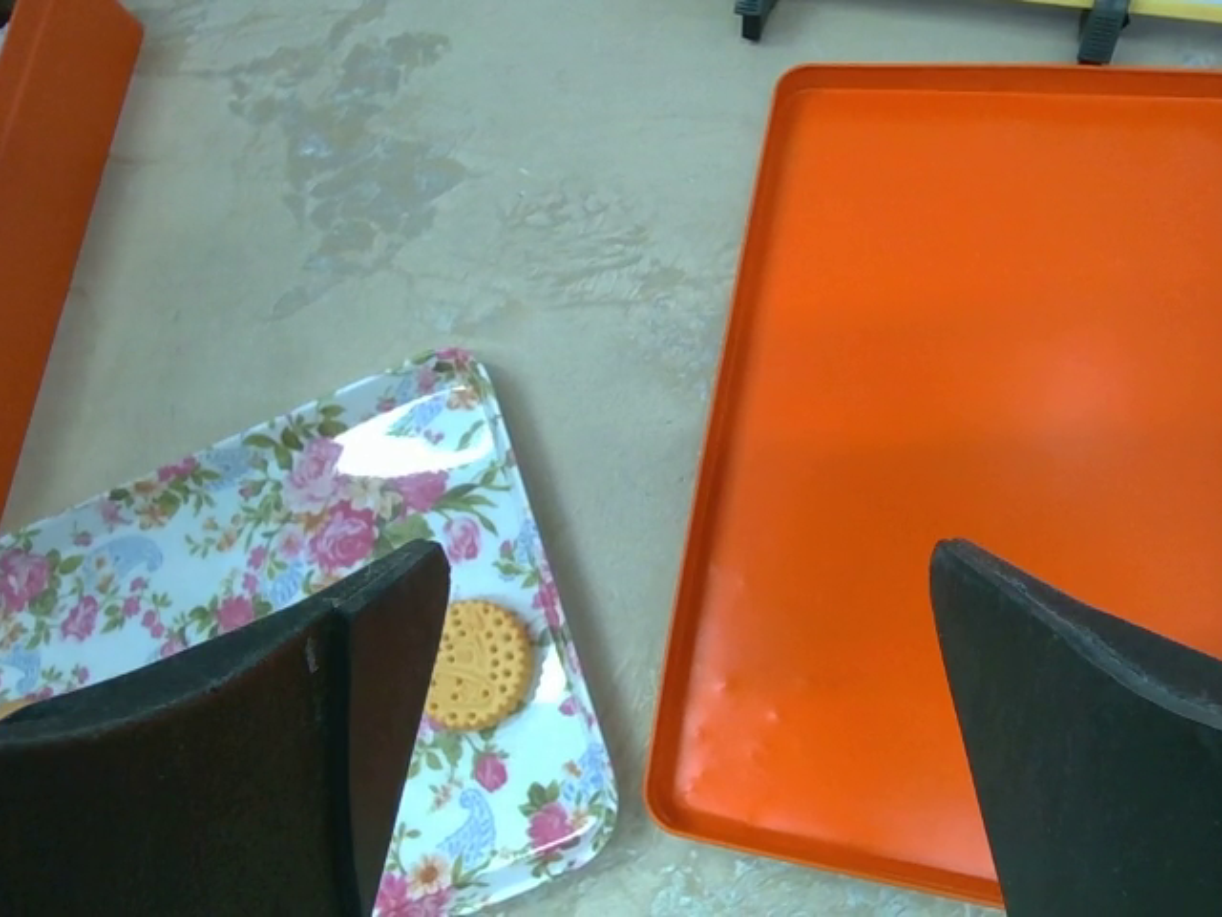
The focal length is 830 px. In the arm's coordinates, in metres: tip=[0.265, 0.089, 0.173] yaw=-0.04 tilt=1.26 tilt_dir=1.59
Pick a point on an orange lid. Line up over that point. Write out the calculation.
Orange lid: at (1016, 383)
Going straight down, the gripper lands at: (781, 668)
Error right in the image ~ 0.095 m
Error up in the image ~ 0.104 m
Image right, in the arm's axes = (cos(yaw), sin(yaw)) = (cos(-0.04), sin(-0.04)) = (0.999, -0.040)
Image up, in the arm's axes = (-sin(yaw), cos(yaw)) = (0.040, 0.999)
Move = error right * image right + error up * image up = 0.095 * (0.999, -0.040) + 0.104 * (0.040, 0.999) = (0.099, 0.100) m
Goal = tip + move = (0.265, 0.089) + (0.099, 0.100) = (0.364, 0.189) m
Length of the move = sqrt(0.099**2 + 0.100**2) = 0.141 m
Lined up before moving (within 0.02 m)? 0.141 >= 0.02, so no
